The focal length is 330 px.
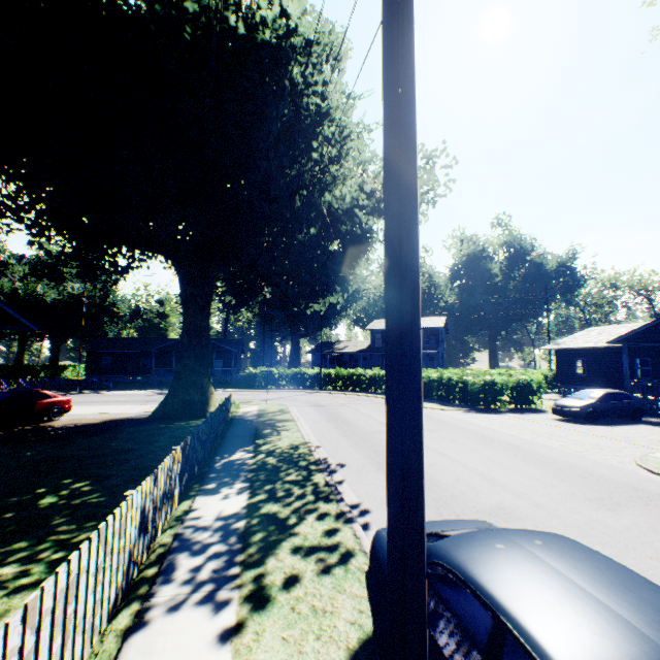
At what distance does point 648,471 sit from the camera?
375 inches

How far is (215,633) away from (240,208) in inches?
543

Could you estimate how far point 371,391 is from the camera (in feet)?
111

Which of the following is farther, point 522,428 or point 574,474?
point 522,428

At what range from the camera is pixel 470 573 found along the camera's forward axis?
2412 millimetres

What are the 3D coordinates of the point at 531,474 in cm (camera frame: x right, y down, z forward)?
(563, 405, 922)

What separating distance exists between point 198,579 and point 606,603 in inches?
187

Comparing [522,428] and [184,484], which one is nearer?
[184,484]

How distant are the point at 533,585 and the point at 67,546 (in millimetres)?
7017

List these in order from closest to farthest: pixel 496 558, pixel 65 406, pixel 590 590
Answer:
pixel 590 590
pixel 496 558
pixel 65 406

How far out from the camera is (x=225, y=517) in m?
6.47

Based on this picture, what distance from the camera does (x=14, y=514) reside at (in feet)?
22.2

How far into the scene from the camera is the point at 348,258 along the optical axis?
82.8 ft

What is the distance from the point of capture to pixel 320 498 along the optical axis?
289 inches

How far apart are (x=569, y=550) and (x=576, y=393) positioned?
20.5 metres

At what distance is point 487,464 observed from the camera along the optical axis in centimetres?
1013

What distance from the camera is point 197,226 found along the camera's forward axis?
573 inches

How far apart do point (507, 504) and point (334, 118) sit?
14.3 meters

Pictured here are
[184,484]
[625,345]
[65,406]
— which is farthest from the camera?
[625,345]

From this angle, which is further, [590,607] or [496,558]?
[496,558]

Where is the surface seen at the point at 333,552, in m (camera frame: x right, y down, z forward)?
(0.06, 3.56, 5.29)

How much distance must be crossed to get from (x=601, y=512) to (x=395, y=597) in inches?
310

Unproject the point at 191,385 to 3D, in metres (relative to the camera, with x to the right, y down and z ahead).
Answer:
(-7.57, 3.01, 18.00)
